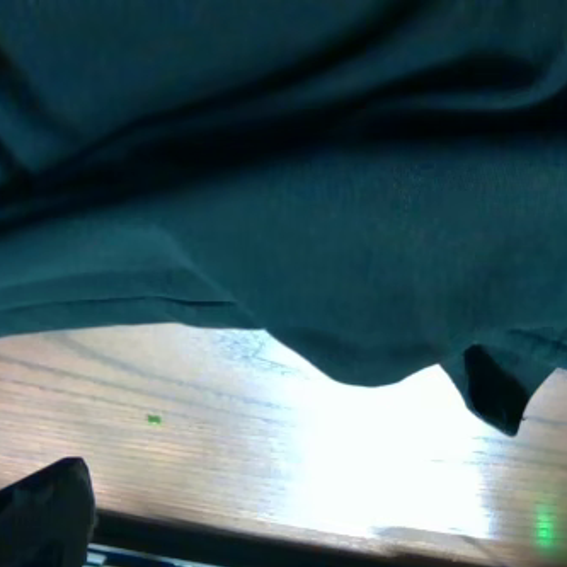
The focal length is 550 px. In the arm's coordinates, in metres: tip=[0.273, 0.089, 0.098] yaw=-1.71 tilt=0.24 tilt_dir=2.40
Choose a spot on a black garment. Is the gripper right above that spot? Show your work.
Black garment: pixel (421, 184)
Spot straight below the gripper: (405, 236)
Gap right in the image ≈ 0.004 m
Gap up in the image ≈ 0.017 m
Image right, in the arm's axes = (cos(yaw), sin(yaw)) = (cos(-1.71), sin(-1.71)) = (-0.139, -0.990)
Image up, in the arm's axes = (-sin(yaw), cos(yaw)) = (0.990, -0.139)
Move = gap right × image right + gap up × image up = 0.004 × (-0.139, -0.990) + 0.017 × (0.990, -0.139) = (0.016, -0.006) m
Target = tip + move = (0.273, 0.089) + (0.016, -0.006) = (0.289, 0.083) m
Length of the move = √(0.016² + (-0.006)²) = 0.017 m
Lined up (within 0.02 m)? 0.017 < 0.02, so yes
